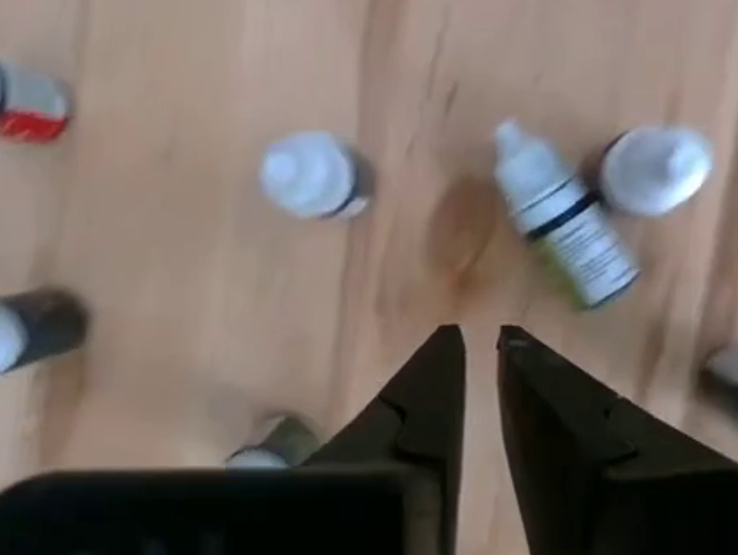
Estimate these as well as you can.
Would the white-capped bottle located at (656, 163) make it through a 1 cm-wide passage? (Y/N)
N.
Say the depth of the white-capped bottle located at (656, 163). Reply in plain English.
Relative to the camera, the white-capped bottle located at (656, 163) sits at a depth of 107 mm.
